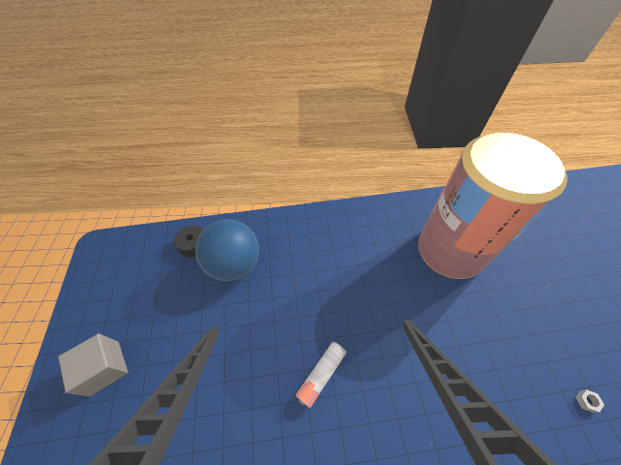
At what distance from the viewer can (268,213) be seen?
33.6 centimetres

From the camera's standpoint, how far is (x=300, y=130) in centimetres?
160.3

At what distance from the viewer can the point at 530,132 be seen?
1.542 metres

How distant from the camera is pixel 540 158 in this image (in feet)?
0.662

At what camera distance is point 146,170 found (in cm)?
147.1

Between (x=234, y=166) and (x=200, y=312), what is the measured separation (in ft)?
4.222

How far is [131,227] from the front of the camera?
33.1 cm

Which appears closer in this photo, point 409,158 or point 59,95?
point 409,158

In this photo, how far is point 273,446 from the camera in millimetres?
219

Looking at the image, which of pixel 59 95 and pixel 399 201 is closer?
pixel 399 201

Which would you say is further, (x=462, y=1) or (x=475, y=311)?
(x=462, y=1)

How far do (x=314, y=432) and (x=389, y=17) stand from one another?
2.818 metres

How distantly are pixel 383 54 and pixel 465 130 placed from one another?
3.153 feet

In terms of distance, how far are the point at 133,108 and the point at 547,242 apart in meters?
2.064

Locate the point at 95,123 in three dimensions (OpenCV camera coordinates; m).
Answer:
(-1.210, -0.615, 1.686)

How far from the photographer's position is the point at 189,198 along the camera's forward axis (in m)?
1.364

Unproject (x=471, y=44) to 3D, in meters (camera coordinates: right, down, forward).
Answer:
(0.583, -0.685, 1.086)
